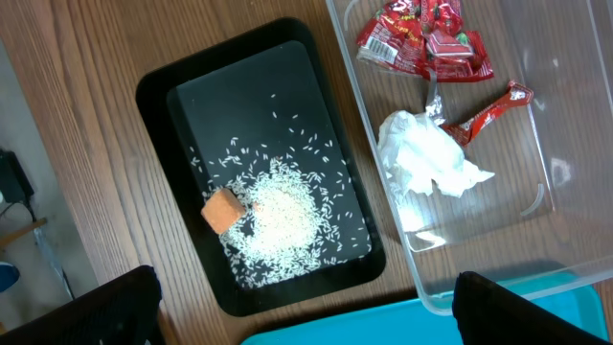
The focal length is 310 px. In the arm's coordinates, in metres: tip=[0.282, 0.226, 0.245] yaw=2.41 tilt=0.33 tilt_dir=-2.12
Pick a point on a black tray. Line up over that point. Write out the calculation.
Black tray: pixel (192, 123)
Where the gripper would land: (320, 175)
Error right in the image ~ -0.142 m
Error up in the image ~ 0.054 m
Image right, in the arm's axes = (cos(yaw), sin(yaw)) = (cos(2.41), sin(2.41)) = (-0.744, 0.668)
Image up, in the arm's axes = (-sin(yaw), cos(yaw)) = (-0.668, -0.744)
Move = error right * image right + error up * image up = -0.142 * (-0.744, 0.668) + 0.054 * (-0.668, -0.744) = (0.070, -0.135) m
New position = tip + move = (0.282, 0.226) + (0.070, -0.135) = (0.352, 0.091) m
Distance to move = sqrt(0.070**2 + (-0.135)**2) = 0.152 m
Lined up already (within 0.02 m)? 0.152 >= 0.02, so no
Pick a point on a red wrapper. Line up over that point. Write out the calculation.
Red wrapper: pixel (518, 96)
Where the gripper would land: (320, 175)
Error right in the image ~ 0.190 m
Error up in the image ~ 0.083 m
Image right, in the arm's axes = (cos(yaw), sin(yaw)) = (cos(2.41), sin(2.41)) = (-0.744, 0.668)
Image up, in the arm's axes = (-sin(yaw), cos(yaw)) = (-0.668, -0.744)
Move = error right * image right + error up * image up = 0.190 * (-0.744, 0.668) + 0.083 * (-0.668, -0.744) = (-0.197, 0.065) m
New position = tip + move = (0.282, 0.226) + (-0.197, 0.065) = (0.085, 0.291) m
Distance to move = sqrt((-0.197)**2 + 0.065**2) = 0.207 m
Lined up already (within 0.02 m)? 0.207 >= 0.02, so no
